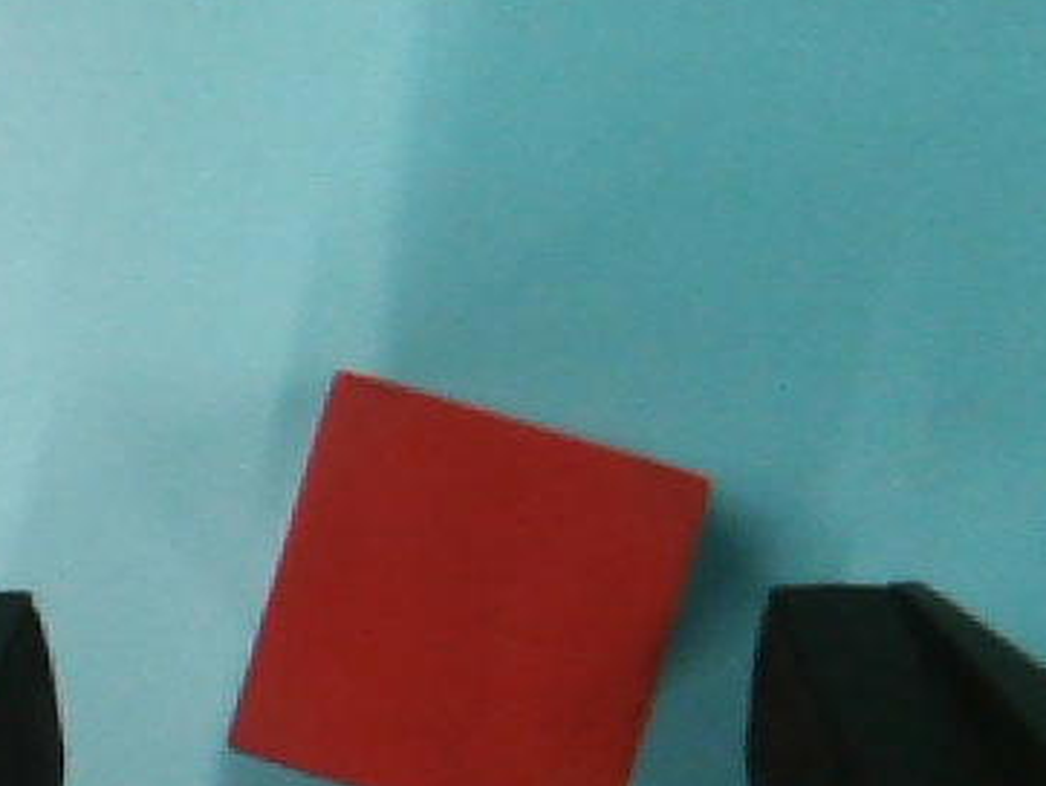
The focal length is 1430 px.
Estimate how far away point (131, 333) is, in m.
0.172
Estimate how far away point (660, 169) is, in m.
0.173
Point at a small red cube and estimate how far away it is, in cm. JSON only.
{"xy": [483, 567], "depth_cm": 13.6}
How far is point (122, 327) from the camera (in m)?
0.172
